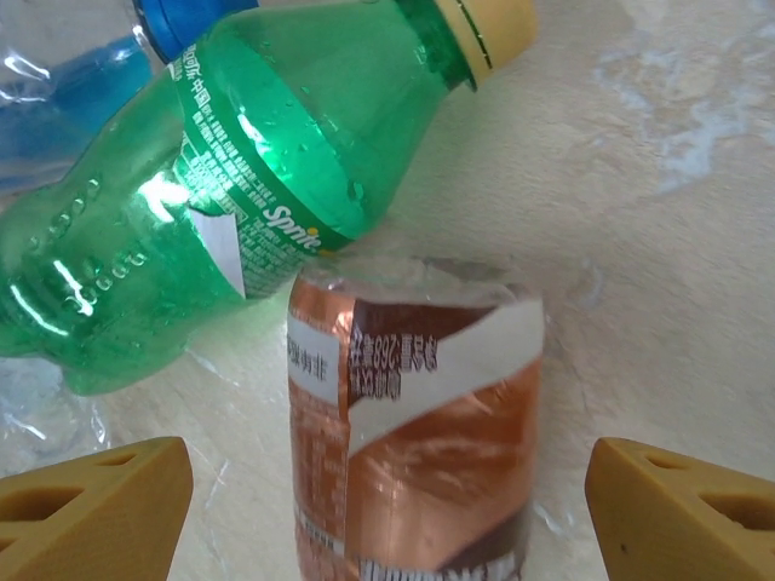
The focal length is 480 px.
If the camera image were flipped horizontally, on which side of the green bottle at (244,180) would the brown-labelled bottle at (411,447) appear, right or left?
left

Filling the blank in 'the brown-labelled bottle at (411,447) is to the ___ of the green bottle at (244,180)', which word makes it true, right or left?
right

